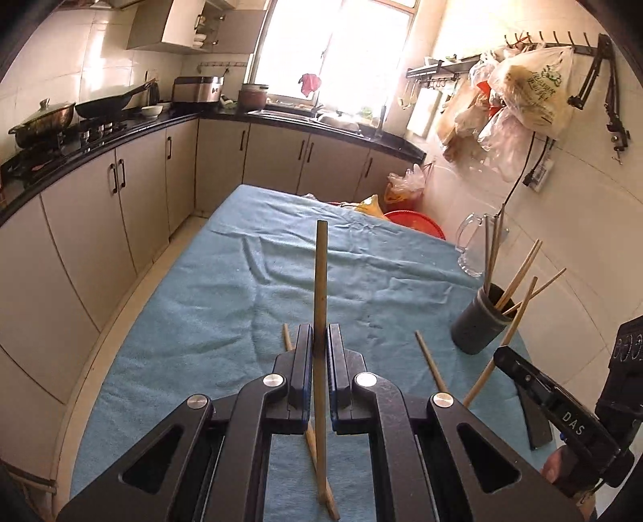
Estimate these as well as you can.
In this picture, how far from the camera is the spot at pixel <333, 122>?
1.40 m
Let me know the depth of the spot at pixel <340, 410>.
0.07 m
i need the depth for the spot at pixel <340, 360>
0.09 m
If I'm looking through this camera, how far away is the spot at pixel <204, 148>?
1.34 m
